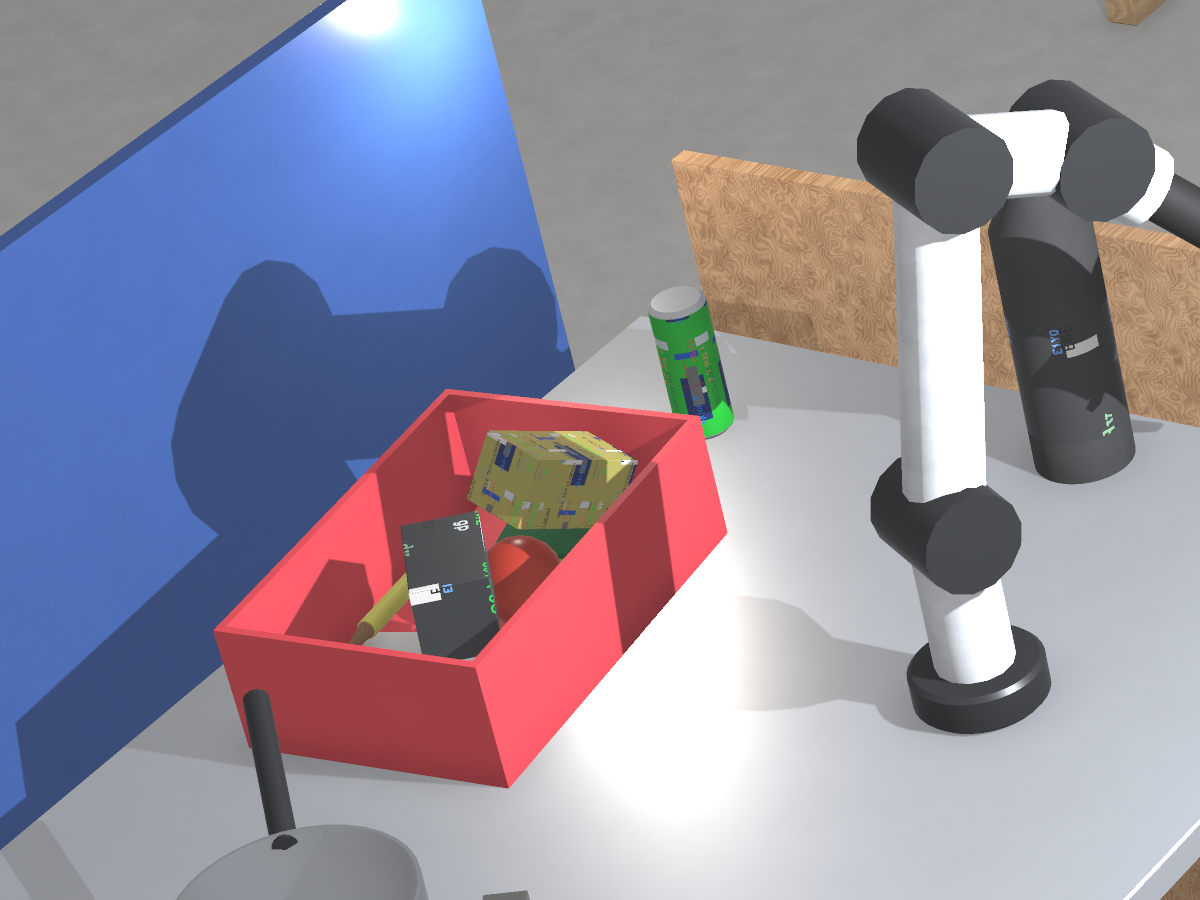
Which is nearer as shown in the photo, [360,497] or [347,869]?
[347,869]

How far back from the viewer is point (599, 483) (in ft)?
13.794

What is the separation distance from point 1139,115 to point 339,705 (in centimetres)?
296.7

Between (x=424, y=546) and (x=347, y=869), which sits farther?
(x=424, y=546)

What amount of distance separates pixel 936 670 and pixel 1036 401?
0.335m

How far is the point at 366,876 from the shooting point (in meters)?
3.818

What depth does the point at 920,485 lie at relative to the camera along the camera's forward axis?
384.3 centimetres

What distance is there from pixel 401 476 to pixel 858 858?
66.3 cm

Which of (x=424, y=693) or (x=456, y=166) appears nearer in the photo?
(x=424, y=693)

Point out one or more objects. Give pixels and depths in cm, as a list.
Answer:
- marker [382,612]: 413.4 cm
- can [690,358]: 436.2 cm

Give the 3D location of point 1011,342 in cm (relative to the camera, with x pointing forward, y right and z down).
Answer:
(417.5, 34.8, -9.1)

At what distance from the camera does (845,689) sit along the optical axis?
13.191 feet

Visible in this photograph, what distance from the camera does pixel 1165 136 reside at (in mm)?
6712

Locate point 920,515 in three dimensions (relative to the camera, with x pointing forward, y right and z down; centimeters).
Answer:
(384.3, 25.0, 5.1)

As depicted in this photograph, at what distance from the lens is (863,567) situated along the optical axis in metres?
4.172

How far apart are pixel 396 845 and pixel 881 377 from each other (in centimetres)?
86.4

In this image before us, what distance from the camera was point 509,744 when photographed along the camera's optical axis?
13.116 feet

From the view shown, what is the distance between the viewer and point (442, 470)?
433.5 cm
